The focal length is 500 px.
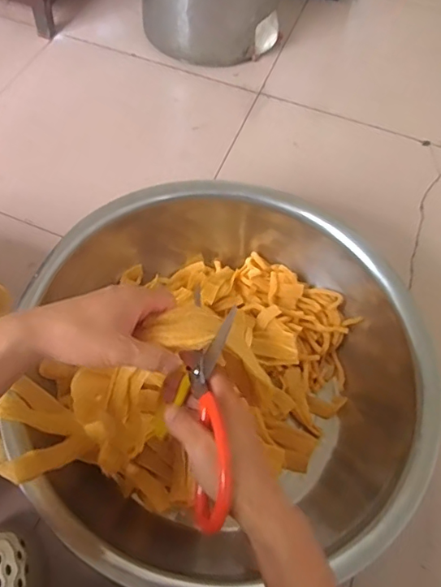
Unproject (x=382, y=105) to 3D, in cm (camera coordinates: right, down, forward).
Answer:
(43.6, -51.0, 135.5)

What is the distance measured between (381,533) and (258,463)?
35.5 centimetres

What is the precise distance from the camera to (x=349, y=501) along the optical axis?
0.815 metres

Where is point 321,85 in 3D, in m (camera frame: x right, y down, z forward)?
(0.277, -0.575, 1.363)

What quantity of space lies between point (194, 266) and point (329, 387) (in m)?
0.328

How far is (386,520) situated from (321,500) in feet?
0.549

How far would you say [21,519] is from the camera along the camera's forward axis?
0.774 m

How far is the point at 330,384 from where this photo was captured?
0.930m

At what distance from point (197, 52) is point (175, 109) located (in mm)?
189

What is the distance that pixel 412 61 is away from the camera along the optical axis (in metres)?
1.481

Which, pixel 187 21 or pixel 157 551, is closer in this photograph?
pixel 157 551

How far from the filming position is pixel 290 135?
1.263 metres

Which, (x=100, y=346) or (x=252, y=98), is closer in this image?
(x=100, y=346)

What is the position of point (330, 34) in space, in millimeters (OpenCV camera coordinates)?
(338, -795, 1501)

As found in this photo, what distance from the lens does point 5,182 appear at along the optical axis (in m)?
1.079

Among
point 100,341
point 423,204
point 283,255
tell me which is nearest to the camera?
point 100,341

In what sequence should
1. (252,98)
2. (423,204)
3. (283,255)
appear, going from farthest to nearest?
(252,98) > (423,204) > (283,255)

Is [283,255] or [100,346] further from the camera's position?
[283,255]

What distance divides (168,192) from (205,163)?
33.0 centimetres

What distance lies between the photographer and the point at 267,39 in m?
1.327

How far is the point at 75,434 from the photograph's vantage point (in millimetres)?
749

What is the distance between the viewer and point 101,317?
0.401 meters

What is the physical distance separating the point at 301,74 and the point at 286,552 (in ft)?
4.219
